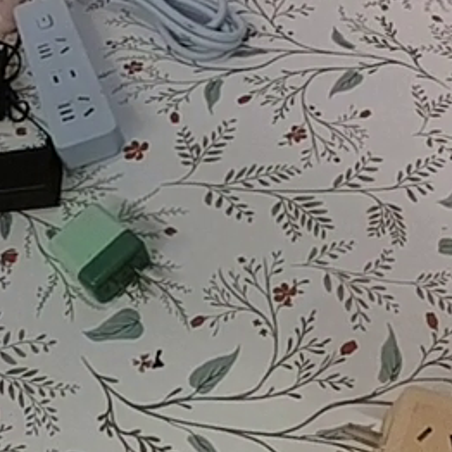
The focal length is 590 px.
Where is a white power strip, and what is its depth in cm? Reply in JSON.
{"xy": [83, 128], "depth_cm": 37.7}
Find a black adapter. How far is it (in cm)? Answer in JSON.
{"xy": [21, 180], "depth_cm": 36.7}
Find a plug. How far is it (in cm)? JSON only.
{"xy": [432, 430], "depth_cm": 21.8}
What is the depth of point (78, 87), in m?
0.399
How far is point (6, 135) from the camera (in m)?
0.426
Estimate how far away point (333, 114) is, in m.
0.384
